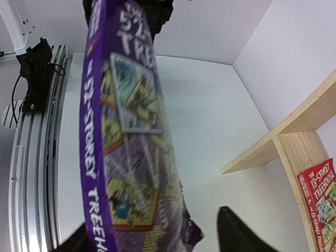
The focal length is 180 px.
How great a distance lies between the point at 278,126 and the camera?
28.9cm

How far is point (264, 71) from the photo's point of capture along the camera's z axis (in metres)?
0.65

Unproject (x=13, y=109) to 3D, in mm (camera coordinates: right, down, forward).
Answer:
(-423, -48, 384)

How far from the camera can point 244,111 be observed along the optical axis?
64.2cm

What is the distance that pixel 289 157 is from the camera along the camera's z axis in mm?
269

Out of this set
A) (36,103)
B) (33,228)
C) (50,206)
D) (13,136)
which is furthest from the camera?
(36,103)

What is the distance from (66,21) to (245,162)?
691 millimetres

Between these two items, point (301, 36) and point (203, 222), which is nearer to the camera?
point (203, 222)

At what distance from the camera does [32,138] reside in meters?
0.36

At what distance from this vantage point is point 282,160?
0.903 feet

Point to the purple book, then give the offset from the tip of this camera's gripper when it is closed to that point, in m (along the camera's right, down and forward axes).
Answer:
[90,168], offset (-0.027, -0.036, -0.030)

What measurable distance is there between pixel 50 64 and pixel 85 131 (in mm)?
569

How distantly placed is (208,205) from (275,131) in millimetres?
237

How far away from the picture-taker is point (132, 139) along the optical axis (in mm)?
71

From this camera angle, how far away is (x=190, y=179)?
43.4 centimetres

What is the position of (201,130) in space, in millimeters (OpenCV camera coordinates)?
(112, 12, 531)

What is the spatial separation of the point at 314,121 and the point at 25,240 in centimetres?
64.6

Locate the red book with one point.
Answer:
[318, 199]

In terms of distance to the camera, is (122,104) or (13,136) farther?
(13,136)
